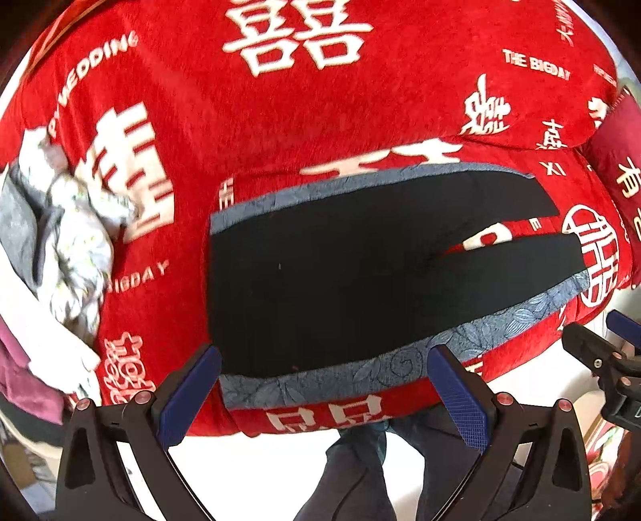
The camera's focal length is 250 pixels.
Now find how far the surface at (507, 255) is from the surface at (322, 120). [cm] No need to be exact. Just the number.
41

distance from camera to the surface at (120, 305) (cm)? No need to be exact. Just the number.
40

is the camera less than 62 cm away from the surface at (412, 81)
yep

